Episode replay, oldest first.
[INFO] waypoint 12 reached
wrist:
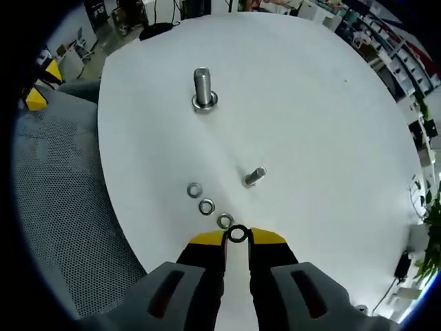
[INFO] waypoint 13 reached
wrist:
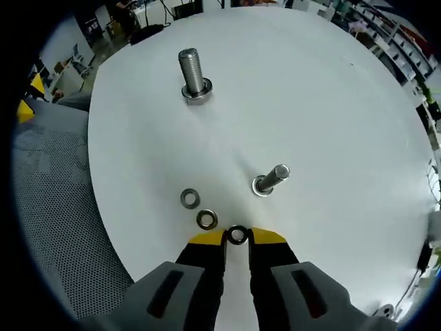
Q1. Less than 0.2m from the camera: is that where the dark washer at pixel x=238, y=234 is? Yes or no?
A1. yes

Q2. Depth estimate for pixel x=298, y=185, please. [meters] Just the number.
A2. 0.136

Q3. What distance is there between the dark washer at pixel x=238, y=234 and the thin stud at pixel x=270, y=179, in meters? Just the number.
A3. 0.065

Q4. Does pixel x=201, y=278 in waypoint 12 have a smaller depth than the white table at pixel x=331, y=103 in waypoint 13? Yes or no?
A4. yes

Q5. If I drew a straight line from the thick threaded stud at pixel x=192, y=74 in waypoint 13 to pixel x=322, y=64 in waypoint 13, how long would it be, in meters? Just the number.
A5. 0.266

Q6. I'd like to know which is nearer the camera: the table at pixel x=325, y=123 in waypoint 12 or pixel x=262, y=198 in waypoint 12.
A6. pixel x=262, y=198 in waypoint 12

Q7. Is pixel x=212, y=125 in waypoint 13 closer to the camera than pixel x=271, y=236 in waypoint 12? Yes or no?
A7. no

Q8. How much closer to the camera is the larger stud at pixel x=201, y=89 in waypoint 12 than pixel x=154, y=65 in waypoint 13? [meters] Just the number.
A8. 0.039

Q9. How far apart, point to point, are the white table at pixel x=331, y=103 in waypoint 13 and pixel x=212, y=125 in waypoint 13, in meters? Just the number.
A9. 0.179

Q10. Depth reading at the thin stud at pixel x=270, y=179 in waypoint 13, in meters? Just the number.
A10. 0.093

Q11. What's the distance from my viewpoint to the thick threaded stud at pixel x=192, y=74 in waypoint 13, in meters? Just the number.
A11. 0.124

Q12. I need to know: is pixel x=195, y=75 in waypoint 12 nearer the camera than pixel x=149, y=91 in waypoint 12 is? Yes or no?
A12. yes

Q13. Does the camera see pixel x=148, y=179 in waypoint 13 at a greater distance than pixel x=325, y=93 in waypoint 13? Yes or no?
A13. no

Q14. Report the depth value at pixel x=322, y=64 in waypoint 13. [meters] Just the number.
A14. 0.200

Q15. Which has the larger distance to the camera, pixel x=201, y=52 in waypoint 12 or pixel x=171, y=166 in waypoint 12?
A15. pixel x=201, y=52 in waypoint 12

